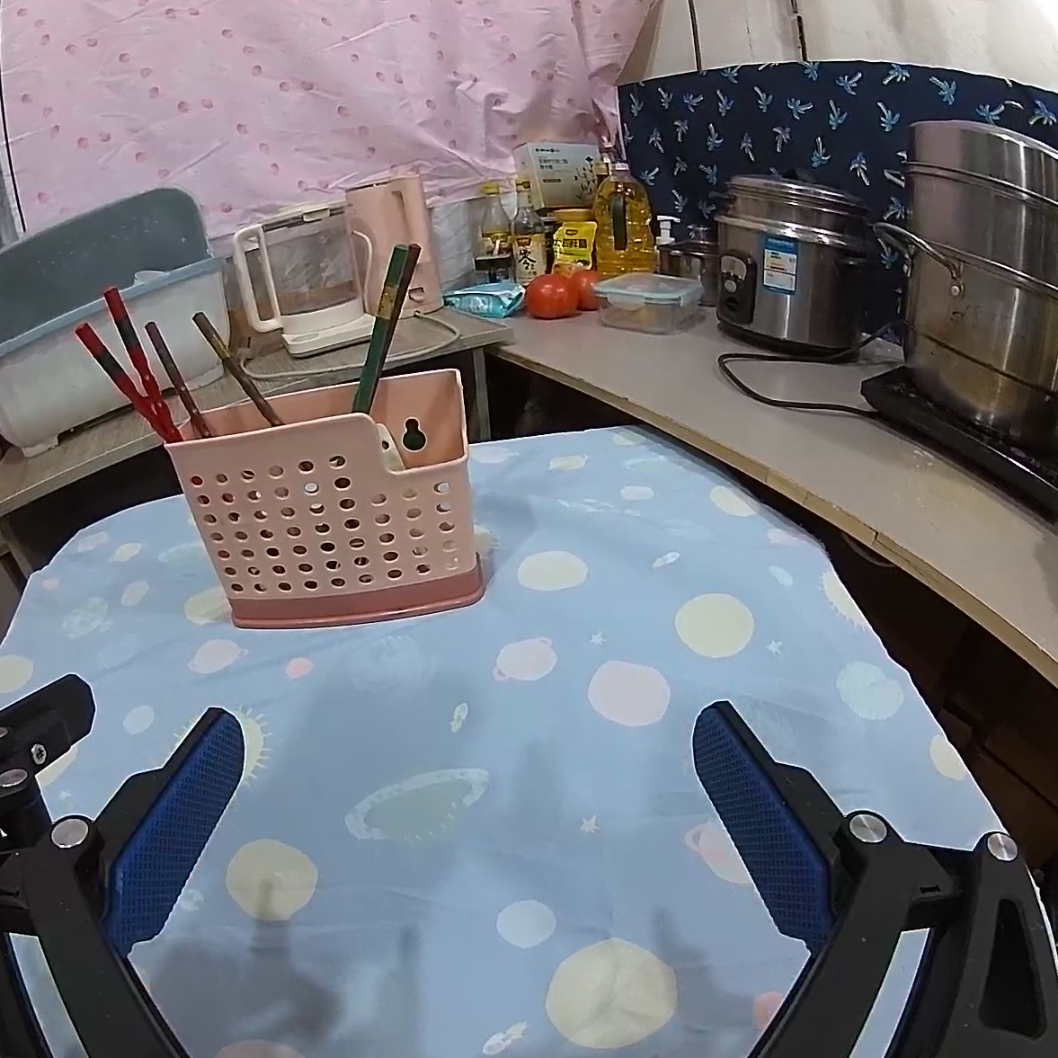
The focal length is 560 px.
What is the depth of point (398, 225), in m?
0.77
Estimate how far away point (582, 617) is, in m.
0.36
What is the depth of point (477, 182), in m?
0.99
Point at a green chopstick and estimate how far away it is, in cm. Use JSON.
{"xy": [404, 256], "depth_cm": 24.1}
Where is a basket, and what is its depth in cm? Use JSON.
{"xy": [314, 536], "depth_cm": 34.1}
